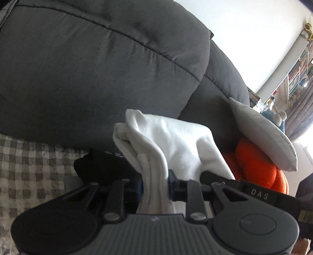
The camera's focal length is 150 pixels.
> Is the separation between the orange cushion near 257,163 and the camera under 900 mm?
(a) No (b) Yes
(b)
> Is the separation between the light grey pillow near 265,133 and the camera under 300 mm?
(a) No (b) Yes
(a)
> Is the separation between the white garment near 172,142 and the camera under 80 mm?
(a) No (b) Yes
(a)
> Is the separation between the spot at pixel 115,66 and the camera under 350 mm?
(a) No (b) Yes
(b)
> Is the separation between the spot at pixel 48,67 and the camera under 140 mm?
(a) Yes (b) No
(b)
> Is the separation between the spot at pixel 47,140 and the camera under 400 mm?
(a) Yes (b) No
(a)
